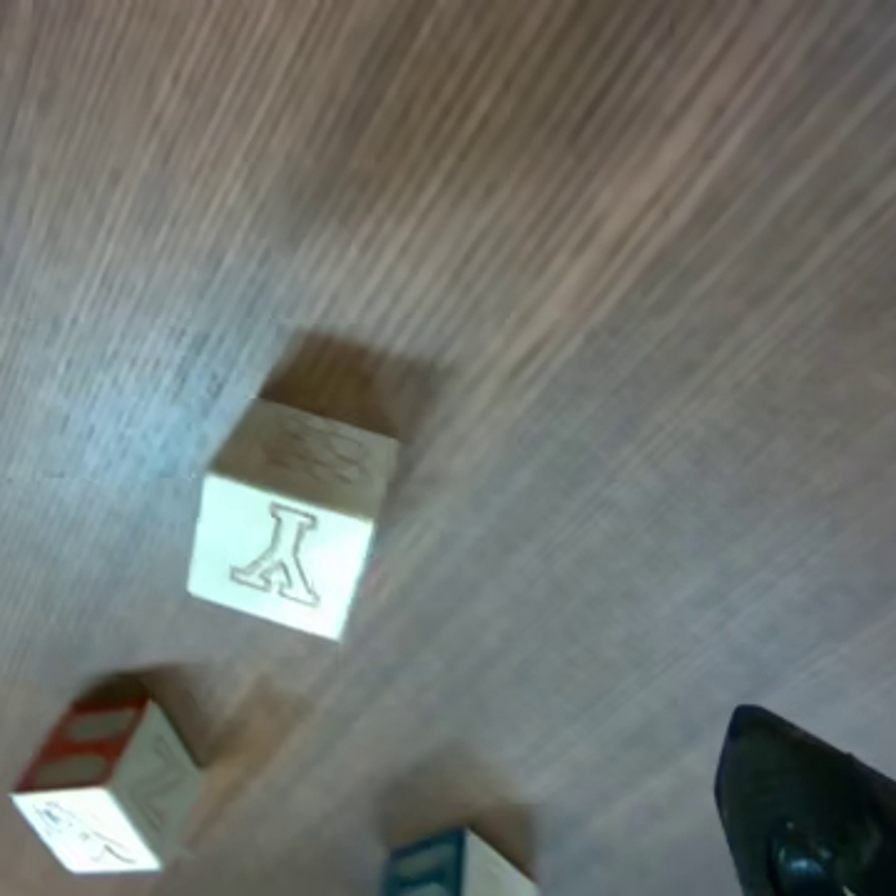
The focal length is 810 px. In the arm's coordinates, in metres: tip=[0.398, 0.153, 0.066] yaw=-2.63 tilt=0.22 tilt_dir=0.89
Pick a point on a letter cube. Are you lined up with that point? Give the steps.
Letter cube: at (292, 531)
Going straight down, the gripper lands at: (423, 437)
Offset right in the image: about -0.019 m
Offset up in the image: about -0.005 m
Image right, in the arm's axes = (cos(yaw), sin(yaw)) = (cos(-2.63), sin(-2.63)) = (-0.872, -0.490)
Image up, in the arm's axes = (-sin(yaw), cos(yaw)) = (0.490, -0.872)
Move = offset right * image right + offset up * image up = -0.019 * (-0.872, -0.490) + (-0.005) * (0.490, -0.872) = (0.014, 0.014) m
New position = tip + move = (0.398, 0.153) + (0.014, 0.014) = (0.412, 0.167) m
Length of the move = sqrt(0.014^2 + 0.014^2) = 0.01980 m
Lined up (within 0.02 m)? 0.01980 < 0.02, so yes
